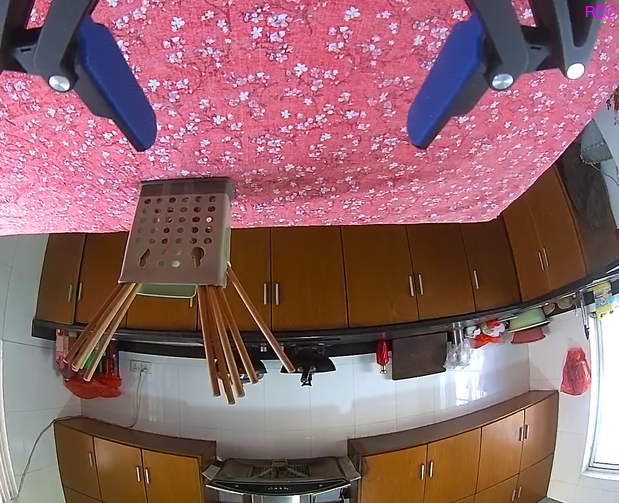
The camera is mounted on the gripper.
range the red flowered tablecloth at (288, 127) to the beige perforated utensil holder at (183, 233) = 18 cm.
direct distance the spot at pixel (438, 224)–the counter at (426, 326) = 60 cm.
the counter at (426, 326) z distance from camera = 154 cm.
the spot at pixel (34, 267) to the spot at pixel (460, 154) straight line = 222 cm.
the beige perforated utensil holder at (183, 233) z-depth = 35 cm.
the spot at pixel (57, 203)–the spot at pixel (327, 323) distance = 130 cm.
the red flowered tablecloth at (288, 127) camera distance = 30 cm.
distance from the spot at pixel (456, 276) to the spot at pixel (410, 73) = 161 cm.
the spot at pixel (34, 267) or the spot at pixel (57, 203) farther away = The spot at pixel (34, 267).
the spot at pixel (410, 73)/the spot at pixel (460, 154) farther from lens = The spot at pixel (460, 154).
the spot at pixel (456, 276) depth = 161 cm.
